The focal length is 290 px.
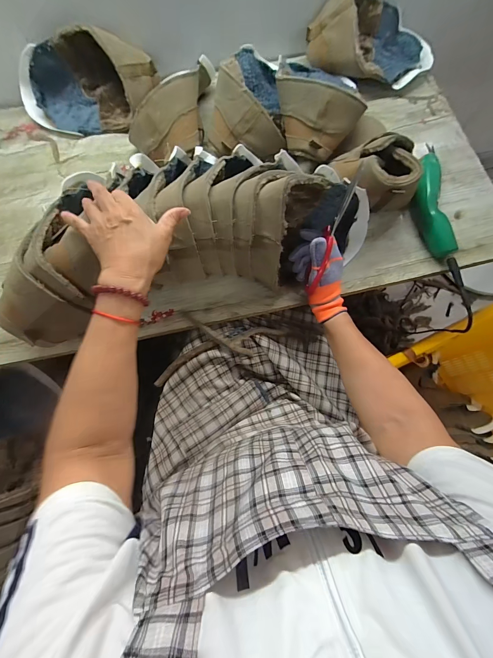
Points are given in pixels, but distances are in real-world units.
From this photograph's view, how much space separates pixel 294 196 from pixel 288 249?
0.118 meters

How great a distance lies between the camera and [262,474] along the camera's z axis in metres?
0.251

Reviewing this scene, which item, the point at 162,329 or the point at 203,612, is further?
the point at 162,329

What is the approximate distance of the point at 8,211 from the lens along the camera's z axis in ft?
1.933

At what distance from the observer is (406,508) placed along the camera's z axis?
0.716 feet

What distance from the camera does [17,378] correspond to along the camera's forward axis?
0.543m

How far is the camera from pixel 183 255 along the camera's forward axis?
433 mm

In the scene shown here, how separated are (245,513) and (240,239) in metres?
0.340

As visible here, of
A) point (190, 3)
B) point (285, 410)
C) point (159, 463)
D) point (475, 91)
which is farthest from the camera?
point (475, 91)

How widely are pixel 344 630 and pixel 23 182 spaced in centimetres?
83.6

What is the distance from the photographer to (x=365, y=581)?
18.1 centimetres

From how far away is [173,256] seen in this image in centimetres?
43.0

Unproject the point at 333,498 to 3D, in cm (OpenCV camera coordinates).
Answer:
(6.4, 12.5, 21.6)

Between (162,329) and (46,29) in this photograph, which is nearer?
(162,329)

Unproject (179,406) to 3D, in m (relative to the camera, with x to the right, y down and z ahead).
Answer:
(-0.114, 0.131, 0.497)

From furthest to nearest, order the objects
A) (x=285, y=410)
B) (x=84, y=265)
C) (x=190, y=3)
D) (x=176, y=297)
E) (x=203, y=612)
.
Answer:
(x=190, y=3) > (x=176, y=297) > (x=285, y=410) > (x=84, y=265) > (x=203, y=612)

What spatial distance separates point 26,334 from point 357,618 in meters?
0.488

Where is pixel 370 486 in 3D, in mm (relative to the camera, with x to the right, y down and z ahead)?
(101, 128, 238)

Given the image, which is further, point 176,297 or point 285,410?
point 176,297

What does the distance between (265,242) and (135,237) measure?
0.180 metres

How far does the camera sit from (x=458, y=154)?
1.995 feet

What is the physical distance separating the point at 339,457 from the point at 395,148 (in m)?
0.502

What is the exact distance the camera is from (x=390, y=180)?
0.465 meters
